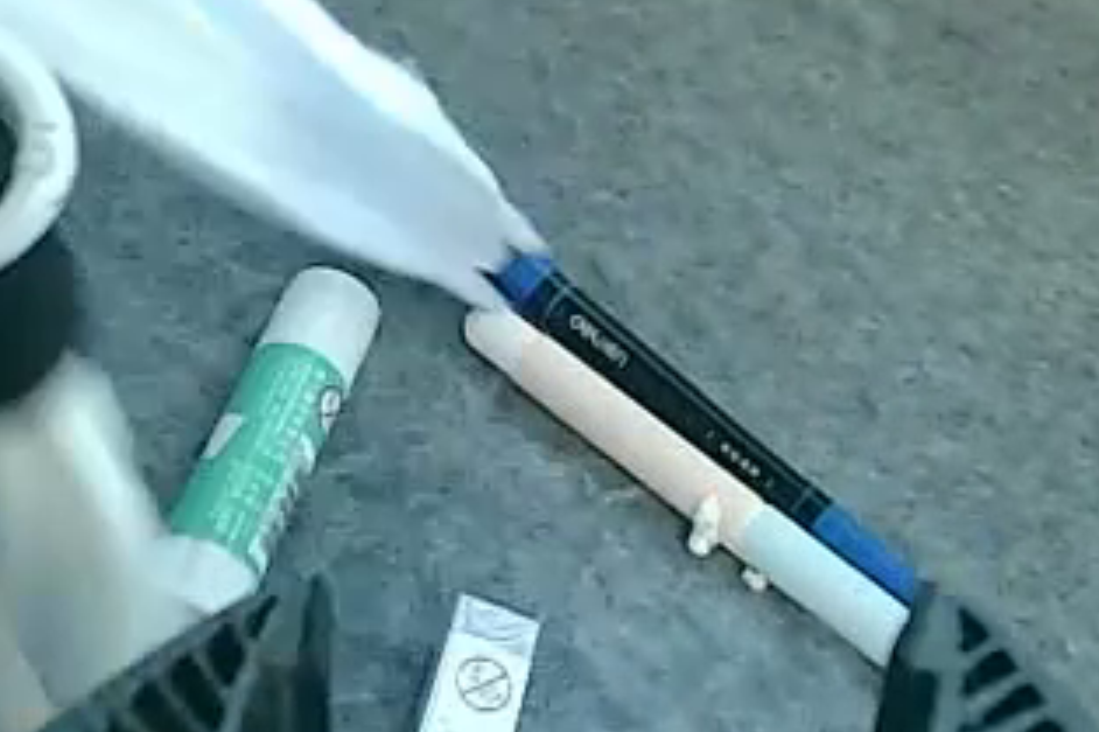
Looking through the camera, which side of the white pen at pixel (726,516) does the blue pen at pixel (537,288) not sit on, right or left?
right

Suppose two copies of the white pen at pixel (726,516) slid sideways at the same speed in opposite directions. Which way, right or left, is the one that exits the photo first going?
right

